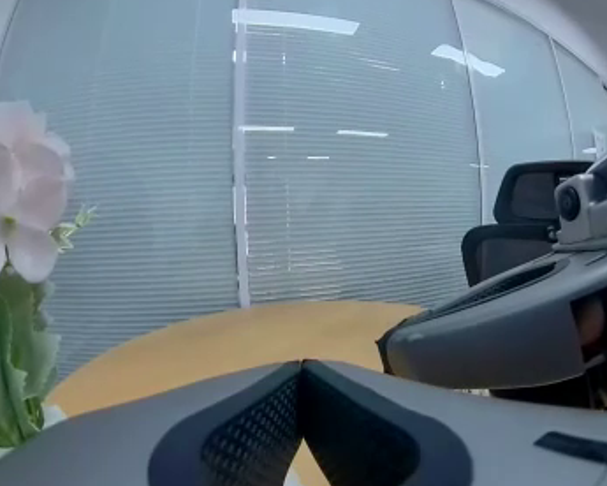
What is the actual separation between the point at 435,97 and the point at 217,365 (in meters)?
1.28

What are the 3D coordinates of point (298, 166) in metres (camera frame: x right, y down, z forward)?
(-0.019, -0.272, 0.915)

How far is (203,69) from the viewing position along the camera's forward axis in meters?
0.81

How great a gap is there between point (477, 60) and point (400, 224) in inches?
40.15

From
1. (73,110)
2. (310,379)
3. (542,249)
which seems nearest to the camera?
(310,379)

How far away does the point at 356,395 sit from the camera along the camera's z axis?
0.08 meters

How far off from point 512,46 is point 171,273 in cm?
217.2

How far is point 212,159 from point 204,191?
11.1 centimetres

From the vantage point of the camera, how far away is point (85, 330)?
2.614ft

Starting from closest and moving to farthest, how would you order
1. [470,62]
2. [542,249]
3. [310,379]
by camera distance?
1. [310,379]
2. [542,249]
3. [470,62]

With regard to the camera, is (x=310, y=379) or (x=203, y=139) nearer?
(x=310, y=379)

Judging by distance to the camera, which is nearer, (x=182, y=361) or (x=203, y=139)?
(x=182, y=361)

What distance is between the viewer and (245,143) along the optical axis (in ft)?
2.85

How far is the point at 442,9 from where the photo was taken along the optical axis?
99.1 cm

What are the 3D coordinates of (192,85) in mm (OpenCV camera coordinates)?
(-396, -554, 811)

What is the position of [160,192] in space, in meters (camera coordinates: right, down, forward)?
(-0.481, -0.165, 0.825)

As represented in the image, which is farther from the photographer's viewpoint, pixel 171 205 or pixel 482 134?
pixel 482 134

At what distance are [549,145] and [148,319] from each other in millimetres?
2269

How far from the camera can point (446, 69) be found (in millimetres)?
1016

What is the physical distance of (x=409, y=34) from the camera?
96.3 cm

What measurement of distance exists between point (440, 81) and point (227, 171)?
3.374 feet

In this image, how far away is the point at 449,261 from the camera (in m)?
1.08

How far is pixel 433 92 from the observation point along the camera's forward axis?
1.01 meters
